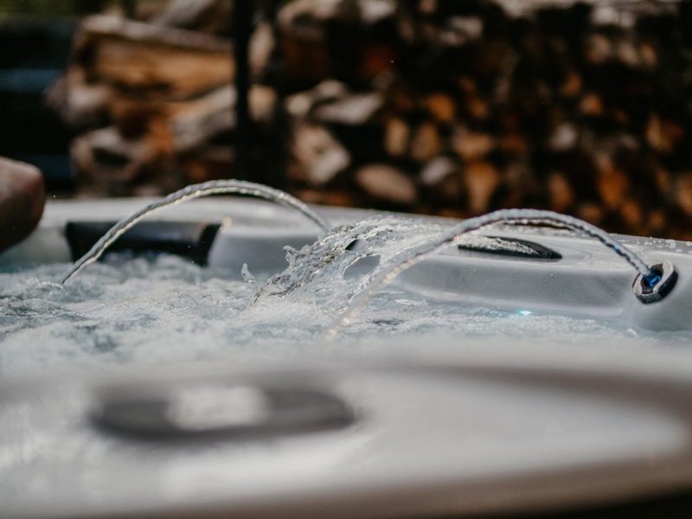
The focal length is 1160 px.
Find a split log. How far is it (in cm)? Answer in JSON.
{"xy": [152, 57], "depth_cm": 273.7}
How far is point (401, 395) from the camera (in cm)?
76.2
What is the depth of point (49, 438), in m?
0.734
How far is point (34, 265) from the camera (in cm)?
151.8
